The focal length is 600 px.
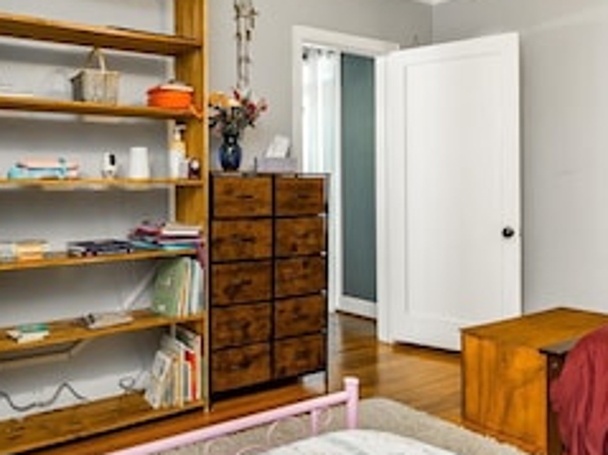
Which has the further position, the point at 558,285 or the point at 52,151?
the point at 558,285

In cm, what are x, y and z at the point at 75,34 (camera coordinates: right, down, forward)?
(-106, -89, 256)

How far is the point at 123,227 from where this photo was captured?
3.05 meters

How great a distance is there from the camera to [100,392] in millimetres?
3046

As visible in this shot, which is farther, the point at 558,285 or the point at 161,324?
the point at 558,285

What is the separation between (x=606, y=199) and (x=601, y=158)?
24cm

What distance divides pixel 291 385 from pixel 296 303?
493 mm

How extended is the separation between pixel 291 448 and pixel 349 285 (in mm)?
4009

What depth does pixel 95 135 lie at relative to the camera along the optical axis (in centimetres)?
291

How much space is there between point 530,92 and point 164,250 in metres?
2.71

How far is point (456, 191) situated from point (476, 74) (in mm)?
769

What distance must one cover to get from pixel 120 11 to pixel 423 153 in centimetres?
227

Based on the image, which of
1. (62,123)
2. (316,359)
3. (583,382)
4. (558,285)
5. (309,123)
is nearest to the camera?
(583,382)

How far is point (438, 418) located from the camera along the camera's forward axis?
3.09 metres

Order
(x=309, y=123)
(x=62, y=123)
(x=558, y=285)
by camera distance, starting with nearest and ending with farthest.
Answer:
(x=62, y=123) → (x=558, y=285) → (x=309, y=123)

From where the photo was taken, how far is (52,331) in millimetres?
2611

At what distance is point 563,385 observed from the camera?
2.42m

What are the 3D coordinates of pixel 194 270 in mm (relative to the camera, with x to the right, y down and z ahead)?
(-563, 201, 2937)

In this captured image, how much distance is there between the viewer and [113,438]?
2672 millimetres

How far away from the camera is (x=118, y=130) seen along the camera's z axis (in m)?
2.99

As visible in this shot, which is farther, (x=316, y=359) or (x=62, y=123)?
(x=316, y=359)

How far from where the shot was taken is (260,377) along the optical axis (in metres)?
3.25

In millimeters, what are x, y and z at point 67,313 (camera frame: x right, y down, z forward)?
(-1191, 420, 2879)
